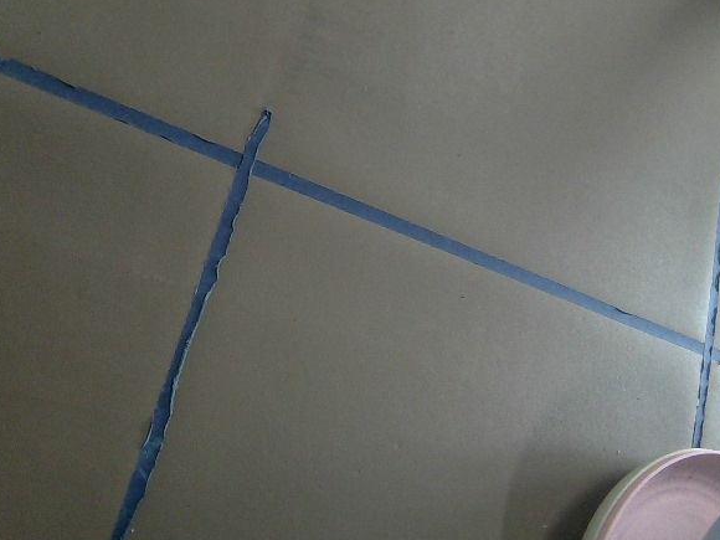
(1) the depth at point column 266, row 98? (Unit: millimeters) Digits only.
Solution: 358
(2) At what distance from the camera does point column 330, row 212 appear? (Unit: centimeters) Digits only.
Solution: 36.4
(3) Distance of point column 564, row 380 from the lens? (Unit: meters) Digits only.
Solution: 0.417
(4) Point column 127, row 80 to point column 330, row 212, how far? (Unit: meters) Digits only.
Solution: 0.138
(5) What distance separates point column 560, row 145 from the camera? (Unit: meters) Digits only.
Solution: 0.445
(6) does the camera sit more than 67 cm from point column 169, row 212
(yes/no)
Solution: no
